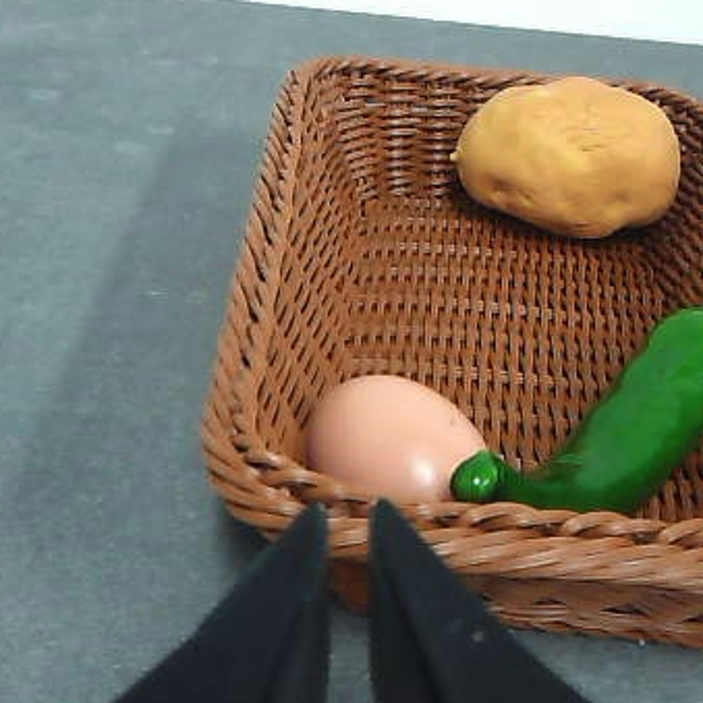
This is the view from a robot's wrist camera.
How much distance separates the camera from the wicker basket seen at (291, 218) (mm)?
310 mm.
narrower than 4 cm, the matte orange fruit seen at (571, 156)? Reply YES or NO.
NO.
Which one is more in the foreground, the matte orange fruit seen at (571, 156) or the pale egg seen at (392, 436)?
That would be the pale egg.
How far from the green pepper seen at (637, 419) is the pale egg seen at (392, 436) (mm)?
Best guess: 81 mm.
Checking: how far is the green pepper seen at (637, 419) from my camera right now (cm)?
About 27.7 cm.
